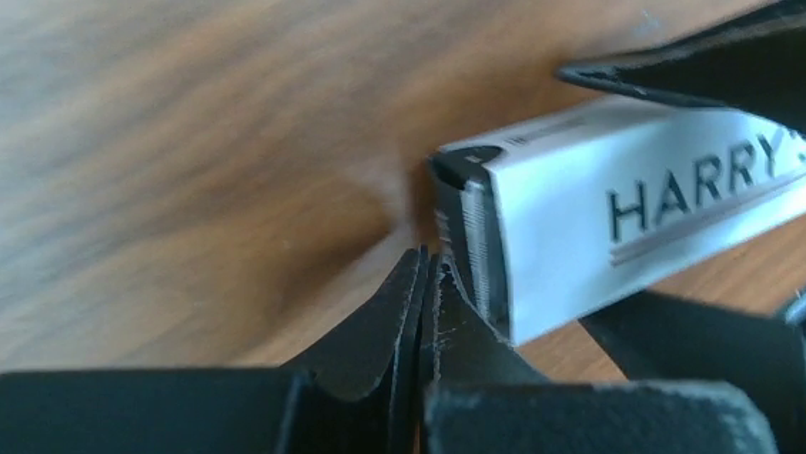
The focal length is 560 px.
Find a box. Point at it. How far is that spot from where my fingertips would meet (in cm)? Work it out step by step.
Where the fingertips would meet: at (429, 265), depth ≈ 14.8 cm
Box: at (569, 210), depth ≈ 15.4 cm
Ahead = object depth - fingertip depth = 15.4 - 14.8 = 0.6 cm
Right of the fingertips ≈ 3.8 cm
Down from the fingertips ≈ -1.4 cm
Total distance = sqrt(ahead^2 + right^2 + down^2) = sqrt(0.6^2 + 3.8^2 + (-1.4)^2) = 4.1 cm
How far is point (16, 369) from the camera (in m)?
0.14
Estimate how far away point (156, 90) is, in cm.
13.2
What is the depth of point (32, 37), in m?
0.12
